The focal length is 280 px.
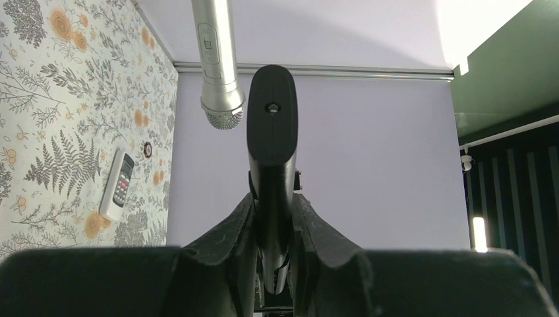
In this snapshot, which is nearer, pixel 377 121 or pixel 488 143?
pixel 377 121

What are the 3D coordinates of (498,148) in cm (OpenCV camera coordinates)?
(181.2, -11.0, 233.2)

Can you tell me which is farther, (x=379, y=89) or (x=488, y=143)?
(x=488, y=143)

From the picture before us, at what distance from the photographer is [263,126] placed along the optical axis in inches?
3.26

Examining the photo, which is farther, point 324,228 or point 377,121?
point 377,121

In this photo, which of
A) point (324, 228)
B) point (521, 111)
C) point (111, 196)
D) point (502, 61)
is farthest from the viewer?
point (521, 111)

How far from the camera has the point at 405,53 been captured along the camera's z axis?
2.903 ft

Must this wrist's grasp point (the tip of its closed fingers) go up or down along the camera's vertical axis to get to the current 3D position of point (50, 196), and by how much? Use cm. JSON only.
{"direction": "down", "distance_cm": 2.9}

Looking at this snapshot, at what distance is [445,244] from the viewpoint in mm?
890

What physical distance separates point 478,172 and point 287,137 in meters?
2.944

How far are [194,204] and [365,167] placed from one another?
561mm

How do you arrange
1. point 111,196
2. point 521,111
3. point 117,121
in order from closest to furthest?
1. point 111,196
2. point 117,121
3. point 521,111

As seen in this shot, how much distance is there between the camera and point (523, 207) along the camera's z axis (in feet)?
6.759

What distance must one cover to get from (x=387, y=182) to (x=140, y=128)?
0.738 metres

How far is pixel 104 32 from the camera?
1.666ft

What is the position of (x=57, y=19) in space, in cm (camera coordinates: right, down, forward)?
(-31.5, -20.0, 39.5)

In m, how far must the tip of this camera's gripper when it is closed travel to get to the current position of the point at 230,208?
0.770

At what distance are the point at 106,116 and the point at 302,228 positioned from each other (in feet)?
1.807

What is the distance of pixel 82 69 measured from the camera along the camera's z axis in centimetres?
45.1

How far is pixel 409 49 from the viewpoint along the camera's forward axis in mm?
863

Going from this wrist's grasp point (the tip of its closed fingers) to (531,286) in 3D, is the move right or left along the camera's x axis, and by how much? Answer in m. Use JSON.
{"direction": "right", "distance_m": 0.030}

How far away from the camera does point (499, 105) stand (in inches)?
81.96

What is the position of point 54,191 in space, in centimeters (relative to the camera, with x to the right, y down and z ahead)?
(-31.8, 4.3, 39.4)

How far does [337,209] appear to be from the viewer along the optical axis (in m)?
0.902

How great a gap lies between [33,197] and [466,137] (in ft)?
9.565

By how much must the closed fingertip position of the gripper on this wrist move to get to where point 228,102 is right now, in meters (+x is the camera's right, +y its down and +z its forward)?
(-0.052, -0.079, 0.141)

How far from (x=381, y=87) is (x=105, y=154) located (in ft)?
2.790
